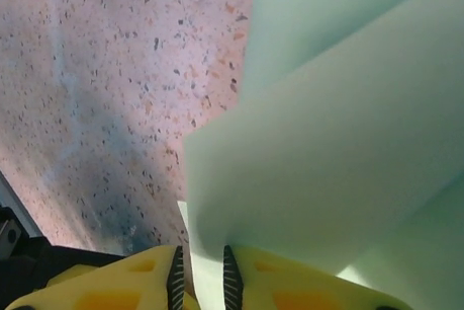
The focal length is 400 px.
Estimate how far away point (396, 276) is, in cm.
7.9
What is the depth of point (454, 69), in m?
0.062
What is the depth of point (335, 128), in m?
0.078
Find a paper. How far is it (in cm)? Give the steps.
Pixel: (318, 164)
Opposite edges: (317, 58), (413, 211)
Size in the image = sqrt((413 - 317)^2 + (211 - 58)^2) = 181 px
True size: about 3.4 cm
Distance from the camera = focal length * true size / size in the image = 400 * 3.4 / 181 = 7.5 cm
